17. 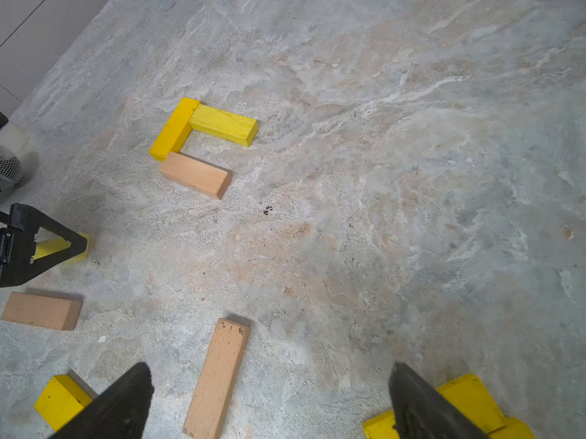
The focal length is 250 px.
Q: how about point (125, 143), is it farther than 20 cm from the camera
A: Yep.
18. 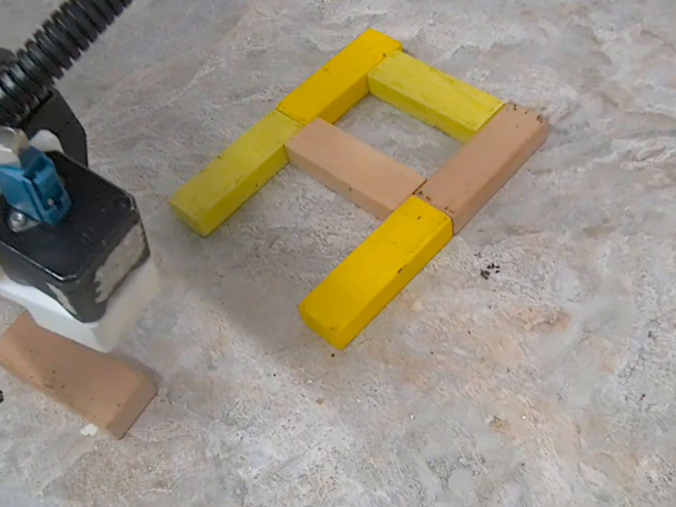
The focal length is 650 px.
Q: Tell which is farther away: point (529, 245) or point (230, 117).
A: Point (230, 117).
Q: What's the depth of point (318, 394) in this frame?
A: 32.3 cm.
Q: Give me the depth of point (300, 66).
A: 49.3 cm.
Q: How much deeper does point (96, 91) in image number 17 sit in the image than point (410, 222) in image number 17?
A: 14.1 cm.
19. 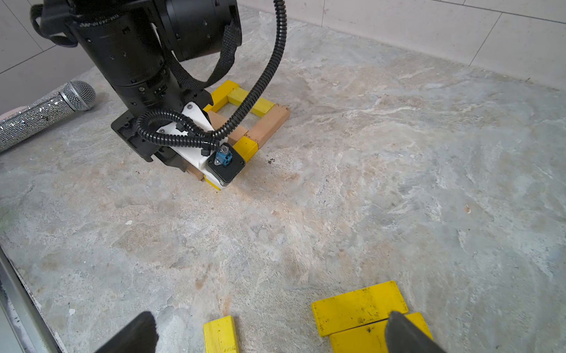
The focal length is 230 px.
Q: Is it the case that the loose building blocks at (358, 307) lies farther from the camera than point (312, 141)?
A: Nope.
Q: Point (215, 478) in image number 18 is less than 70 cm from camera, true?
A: Yep.
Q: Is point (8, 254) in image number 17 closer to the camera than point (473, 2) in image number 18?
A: Yep.
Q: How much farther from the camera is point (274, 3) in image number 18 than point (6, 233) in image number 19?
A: 24.5 cm.
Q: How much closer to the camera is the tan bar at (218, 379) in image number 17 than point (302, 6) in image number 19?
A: 40.2 cm.
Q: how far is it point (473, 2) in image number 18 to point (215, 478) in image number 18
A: 36.4 cm.
